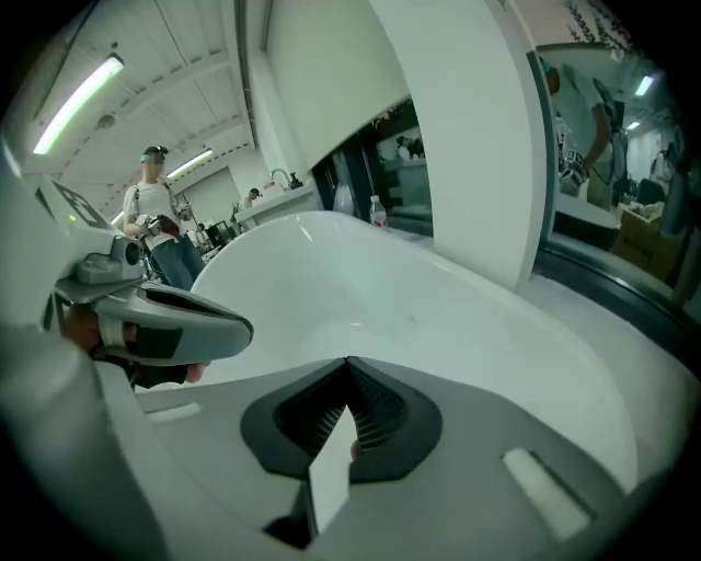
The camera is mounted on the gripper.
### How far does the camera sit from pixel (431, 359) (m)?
About 0.440 m.

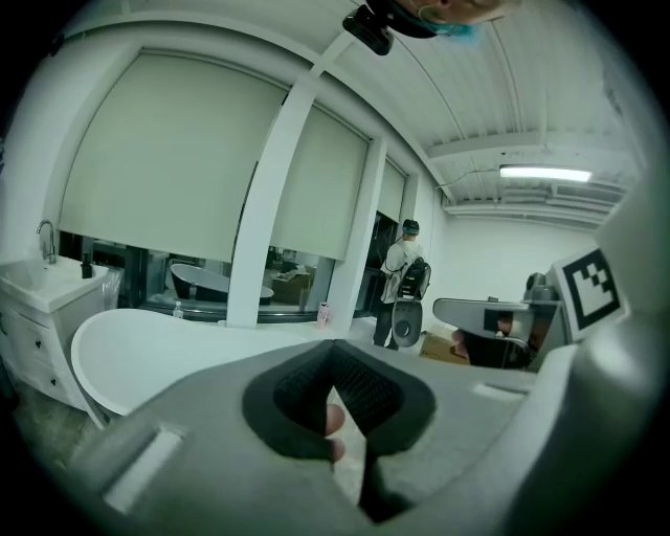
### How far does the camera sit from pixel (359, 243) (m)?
About 1.488 m.

